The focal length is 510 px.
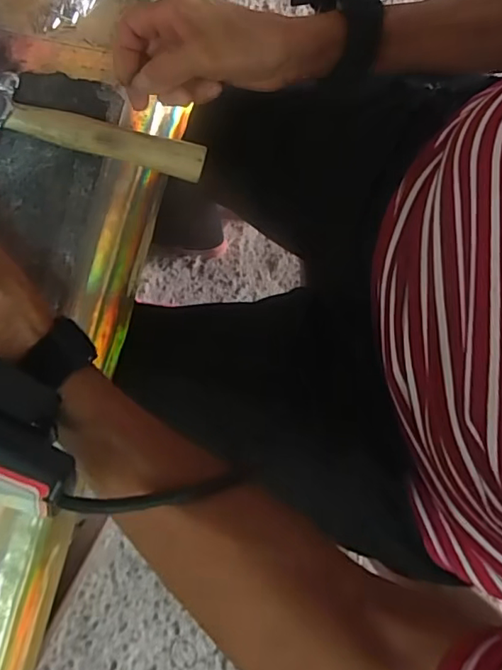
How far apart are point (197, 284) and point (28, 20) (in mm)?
581

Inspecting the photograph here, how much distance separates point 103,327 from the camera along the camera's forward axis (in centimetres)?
38.4

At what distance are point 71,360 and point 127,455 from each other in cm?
4.7

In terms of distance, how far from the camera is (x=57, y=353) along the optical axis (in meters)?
0.238

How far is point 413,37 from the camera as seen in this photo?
11.31 inches

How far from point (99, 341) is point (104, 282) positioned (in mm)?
42

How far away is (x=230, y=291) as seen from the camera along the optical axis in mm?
918

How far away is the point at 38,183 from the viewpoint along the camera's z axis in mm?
308

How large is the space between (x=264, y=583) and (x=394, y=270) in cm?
19.2

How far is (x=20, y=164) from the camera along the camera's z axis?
12.06 inches

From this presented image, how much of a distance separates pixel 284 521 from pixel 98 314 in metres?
0.195

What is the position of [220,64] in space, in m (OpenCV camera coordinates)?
(-0.017, -0.150, 0.254)

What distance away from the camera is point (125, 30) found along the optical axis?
27.3cm

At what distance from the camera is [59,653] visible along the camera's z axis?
0.865 m

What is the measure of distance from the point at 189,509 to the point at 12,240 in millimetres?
183

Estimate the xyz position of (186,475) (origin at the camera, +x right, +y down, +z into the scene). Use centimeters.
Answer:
(-3.1, 5.3, 25.2)

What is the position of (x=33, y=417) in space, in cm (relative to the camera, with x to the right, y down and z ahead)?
(-8.8, 2.8, 21.7)

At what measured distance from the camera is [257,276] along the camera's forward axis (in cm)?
92.2
